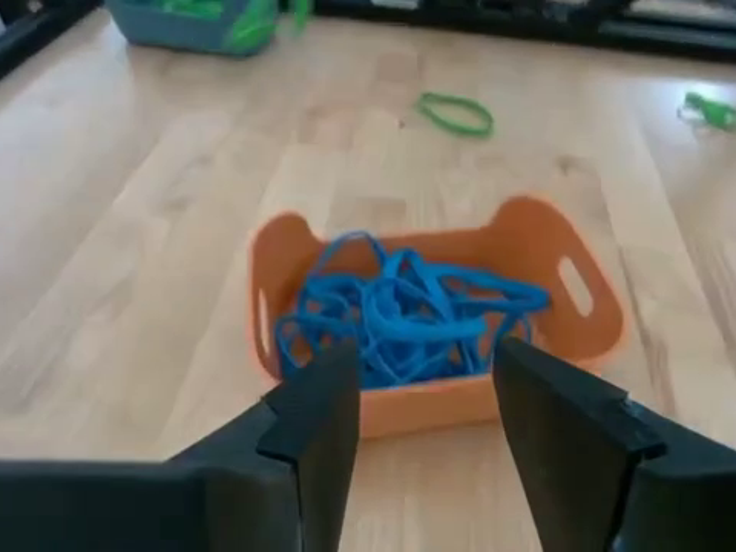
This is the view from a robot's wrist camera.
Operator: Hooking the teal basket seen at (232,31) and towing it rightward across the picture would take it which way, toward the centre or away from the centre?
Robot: Toward the centre.
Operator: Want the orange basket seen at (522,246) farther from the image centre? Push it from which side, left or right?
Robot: Left.
